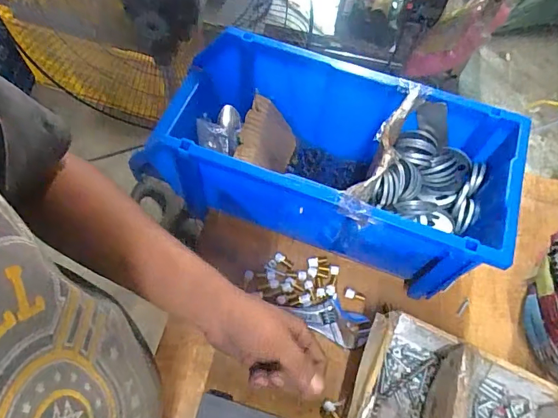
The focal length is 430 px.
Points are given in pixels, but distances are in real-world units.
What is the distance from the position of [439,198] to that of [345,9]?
1.241 m

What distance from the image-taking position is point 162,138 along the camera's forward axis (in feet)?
1.573

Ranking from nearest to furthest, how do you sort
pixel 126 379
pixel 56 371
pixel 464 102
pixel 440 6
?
1. pixel 56 371
2. pixel 126 379
3. pixel 464 102
4. pixel 440 6

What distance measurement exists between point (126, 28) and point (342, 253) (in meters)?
1.322

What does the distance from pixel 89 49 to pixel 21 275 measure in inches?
54.04

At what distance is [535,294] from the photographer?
0.540 meters

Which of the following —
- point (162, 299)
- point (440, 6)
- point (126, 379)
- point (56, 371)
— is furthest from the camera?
point (440, 6)

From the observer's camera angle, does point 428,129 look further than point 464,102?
Yes

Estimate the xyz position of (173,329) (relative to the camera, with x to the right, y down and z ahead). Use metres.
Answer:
(-0.132, 0.152, 0.542)

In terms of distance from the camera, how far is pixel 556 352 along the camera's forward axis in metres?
0.493

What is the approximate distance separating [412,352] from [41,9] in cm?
165.2

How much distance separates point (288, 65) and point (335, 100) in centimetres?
8.2

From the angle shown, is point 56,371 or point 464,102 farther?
point 464,102

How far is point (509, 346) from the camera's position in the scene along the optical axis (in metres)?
0.569

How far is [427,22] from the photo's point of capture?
1571 mm

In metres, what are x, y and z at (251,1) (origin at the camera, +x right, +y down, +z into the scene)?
(-0.105, -0.797, 1.669)

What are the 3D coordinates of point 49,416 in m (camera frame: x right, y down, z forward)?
(-0.133, 0.120, 0.249)

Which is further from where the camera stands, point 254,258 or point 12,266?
point 254,258

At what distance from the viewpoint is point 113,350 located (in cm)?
32.8

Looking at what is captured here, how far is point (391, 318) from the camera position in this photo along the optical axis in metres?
0.499

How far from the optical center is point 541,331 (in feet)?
1.702

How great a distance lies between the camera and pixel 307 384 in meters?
0.372

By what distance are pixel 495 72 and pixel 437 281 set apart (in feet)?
5.324
